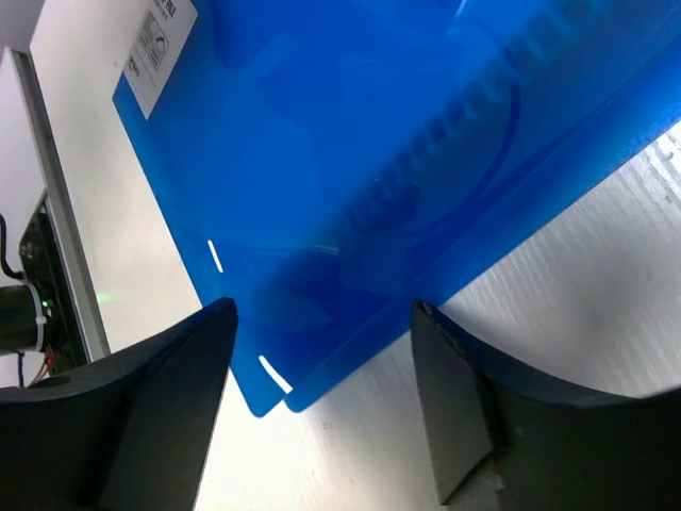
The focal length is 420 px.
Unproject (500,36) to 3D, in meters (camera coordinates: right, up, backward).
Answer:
(0.047, 0.066, -0.121)

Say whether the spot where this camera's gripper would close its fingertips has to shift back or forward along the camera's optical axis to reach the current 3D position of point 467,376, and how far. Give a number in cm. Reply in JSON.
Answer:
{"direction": "back", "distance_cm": 6.5}

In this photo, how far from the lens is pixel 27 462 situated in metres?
0.05

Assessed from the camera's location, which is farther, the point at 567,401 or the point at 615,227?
the point at 615,227

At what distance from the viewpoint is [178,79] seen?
0.23m

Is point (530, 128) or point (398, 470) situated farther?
point (398, 470)

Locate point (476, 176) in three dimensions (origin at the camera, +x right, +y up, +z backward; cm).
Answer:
(4.3, 2.7, -13.1)

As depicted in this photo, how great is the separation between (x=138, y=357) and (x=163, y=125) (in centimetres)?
19.7

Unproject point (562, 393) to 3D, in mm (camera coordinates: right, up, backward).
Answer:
(37, -22, -69)

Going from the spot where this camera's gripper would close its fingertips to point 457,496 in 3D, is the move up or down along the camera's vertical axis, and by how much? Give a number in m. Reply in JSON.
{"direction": "down", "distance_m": 0.036}

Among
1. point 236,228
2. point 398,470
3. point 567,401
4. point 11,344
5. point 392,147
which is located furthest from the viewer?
point 11,344

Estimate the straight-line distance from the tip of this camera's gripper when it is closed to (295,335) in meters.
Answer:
0.05

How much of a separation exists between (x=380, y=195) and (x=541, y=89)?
0.201ft

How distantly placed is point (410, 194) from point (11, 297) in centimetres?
38.3

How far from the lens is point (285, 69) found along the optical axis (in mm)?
183

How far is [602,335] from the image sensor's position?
4.90 inches

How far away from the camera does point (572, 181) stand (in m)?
0.12

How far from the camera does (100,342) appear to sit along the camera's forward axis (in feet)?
1.16

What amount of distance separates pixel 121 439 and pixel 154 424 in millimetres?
13

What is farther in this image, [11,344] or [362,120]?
[11,344]

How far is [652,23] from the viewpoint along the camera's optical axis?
0.336ft

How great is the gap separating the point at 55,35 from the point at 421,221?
42.3 cm

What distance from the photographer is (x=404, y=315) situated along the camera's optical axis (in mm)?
161

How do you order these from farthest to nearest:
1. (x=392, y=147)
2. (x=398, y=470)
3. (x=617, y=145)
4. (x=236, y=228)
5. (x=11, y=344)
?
1. (x=11, y=344)
2. (x=236, y=228)
3. (x=398, y=470)
4. (x=392, y=147)
5. (x=617, y=145)

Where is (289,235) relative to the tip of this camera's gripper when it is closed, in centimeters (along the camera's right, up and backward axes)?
(-1.6, 2.8, -3.7)

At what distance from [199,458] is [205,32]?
0.21 meters

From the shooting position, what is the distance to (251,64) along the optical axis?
0.647 feet
